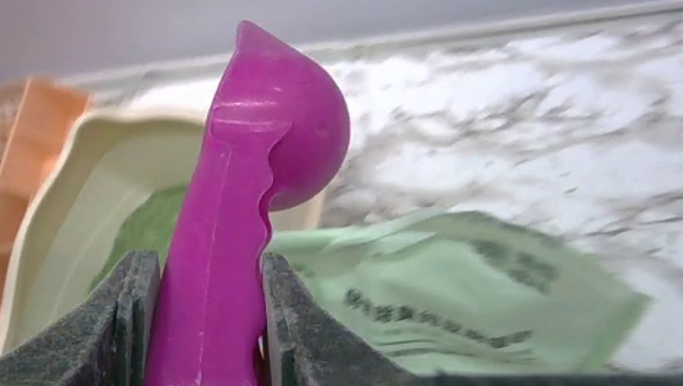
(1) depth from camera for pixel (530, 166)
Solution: 64.0 cm
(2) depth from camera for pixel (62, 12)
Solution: 76.7 cm
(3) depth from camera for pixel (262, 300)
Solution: 12.8 cm
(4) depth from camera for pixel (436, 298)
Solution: 36.4 cm
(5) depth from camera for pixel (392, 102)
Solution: 71.5 cm
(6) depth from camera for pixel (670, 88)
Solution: 64.9 cm
